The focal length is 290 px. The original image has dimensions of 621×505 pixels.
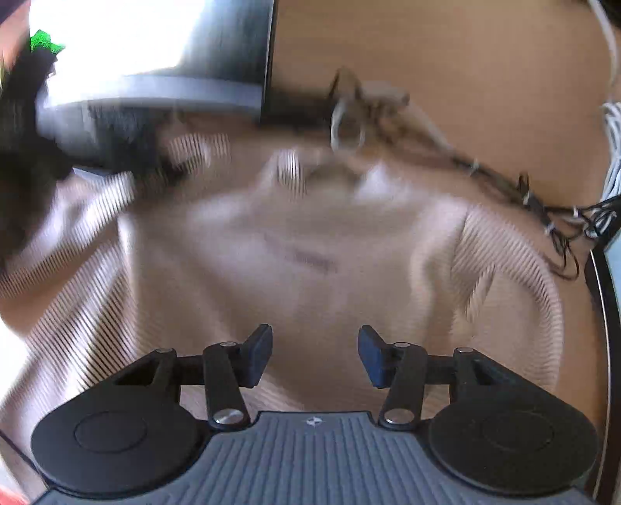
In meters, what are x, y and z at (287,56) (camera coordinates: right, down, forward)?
(-0.040, -0.280, 0.320)

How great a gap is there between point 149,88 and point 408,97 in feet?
0.936

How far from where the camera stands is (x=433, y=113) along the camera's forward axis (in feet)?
0.967

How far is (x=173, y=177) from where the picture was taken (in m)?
0.240

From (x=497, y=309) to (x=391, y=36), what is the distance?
307 millimetres

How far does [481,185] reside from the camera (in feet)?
0.933

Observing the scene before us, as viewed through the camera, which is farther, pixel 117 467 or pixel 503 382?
pixel 503 382

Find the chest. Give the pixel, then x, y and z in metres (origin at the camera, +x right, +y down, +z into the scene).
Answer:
(311, 260), at (-0.004, -0.001, 0.198)

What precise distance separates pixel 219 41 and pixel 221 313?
18.8 centimetres

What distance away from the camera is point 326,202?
0.238 meters

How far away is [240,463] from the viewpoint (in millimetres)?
43

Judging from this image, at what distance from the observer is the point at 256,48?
0.153m

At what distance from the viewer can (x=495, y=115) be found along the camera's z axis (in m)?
0.261

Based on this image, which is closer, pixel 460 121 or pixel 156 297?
pixel 156 297

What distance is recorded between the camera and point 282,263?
0.195m

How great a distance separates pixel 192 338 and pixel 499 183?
13.70 inches

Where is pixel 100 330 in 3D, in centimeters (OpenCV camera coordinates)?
(-14.0, 4.4, 14.5)

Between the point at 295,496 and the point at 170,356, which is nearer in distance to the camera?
the point at 295,496
